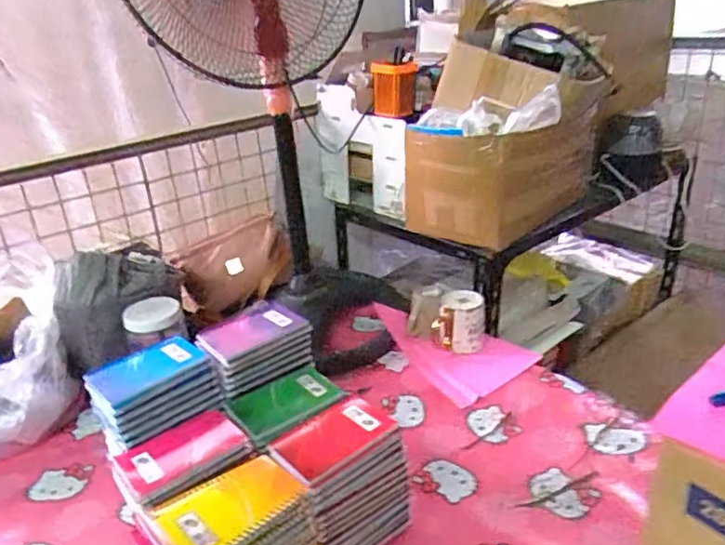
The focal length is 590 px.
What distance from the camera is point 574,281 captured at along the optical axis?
4.699ft

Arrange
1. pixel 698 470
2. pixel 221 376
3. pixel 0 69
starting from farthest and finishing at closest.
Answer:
1. pixel 0 69
2. pixel 221 376
3. pixel 698 470

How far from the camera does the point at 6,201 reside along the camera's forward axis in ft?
3.32

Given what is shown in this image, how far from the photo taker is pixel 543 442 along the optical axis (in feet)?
2.90

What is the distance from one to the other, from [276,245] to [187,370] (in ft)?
1.74

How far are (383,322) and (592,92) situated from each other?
1.939 feet

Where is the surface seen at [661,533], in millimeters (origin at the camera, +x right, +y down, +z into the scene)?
(247, 216, 502)

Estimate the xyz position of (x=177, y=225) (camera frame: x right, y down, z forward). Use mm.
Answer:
(-392, -100, 1237)

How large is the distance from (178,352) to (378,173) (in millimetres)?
683

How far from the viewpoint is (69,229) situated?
1.06 meters

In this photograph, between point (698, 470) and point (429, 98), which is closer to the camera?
point (698, 470)

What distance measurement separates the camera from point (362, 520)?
0.69 m

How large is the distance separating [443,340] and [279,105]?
517 mm

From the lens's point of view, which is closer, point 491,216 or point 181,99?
point 491,216

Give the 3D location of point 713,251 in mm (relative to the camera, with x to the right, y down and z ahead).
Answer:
(973, -58, 1685)

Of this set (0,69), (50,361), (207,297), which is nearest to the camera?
(50,361)

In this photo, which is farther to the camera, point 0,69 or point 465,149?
point 0,69

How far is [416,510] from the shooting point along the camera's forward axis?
783mm

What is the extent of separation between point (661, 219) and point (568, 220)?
1.694 feet

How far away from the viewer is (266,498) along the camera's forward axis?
1.950 feet

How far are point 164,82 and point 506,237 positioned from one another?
4.913 ft

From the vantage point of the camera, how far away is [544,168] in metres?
1.16

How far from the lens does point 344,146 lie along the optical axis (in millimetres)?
1333
